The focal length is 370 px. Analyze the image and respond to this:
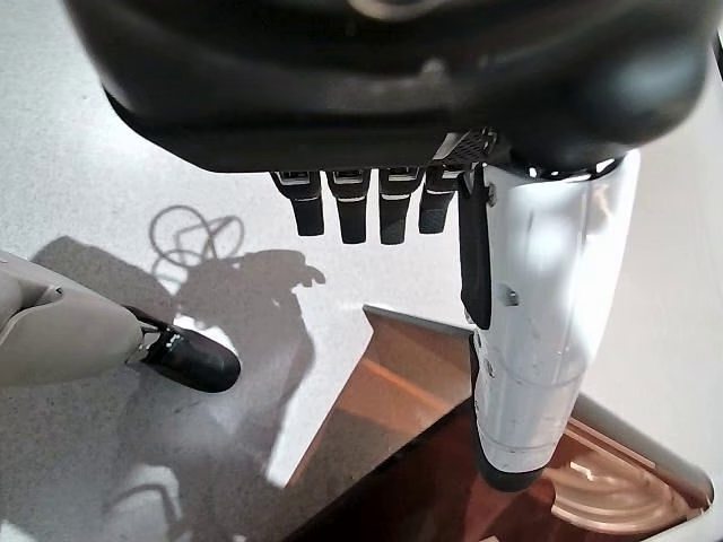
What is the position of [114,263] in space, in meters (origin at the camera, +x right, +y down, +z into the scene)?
(-0.333, -0.004, 0.474)

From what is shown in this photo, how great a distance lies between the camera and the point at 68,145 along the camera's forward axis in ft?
1.563

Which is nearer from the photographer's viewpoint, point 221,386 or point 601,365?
point 221,386

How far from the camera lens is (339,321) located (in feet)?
1.907

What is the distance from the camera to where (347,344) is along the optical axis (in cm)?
58.0

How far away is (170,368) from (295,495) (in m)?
0.254

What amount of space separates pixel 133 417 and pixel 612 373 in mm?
912

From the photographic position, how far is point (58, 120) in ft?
1.562

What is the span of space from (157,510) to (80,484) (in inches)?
3.67

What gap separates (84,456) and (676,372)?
3.937 ft

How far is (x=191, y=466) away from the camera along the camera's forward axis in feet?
1.548

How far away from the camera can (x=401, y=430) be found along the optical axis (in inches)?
23.19

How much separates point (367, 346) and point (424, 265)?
0.179 metres

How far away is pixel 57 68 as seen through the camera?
485mm

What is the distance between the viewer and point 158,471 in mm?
458

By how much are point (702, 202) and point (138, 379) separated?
1422mm

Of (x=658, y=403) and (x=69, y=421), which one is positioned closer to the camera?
(x=69, y=421)

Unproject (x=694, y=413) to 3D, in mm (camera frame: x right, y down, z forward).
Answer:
(810, 369, 908)

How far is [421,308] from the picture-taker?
64.4 centimetres

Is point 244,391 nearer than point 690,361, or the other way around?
point 244,391

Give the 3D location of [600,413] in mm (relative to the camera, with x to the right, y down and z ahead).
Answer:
(177, 114, 281)
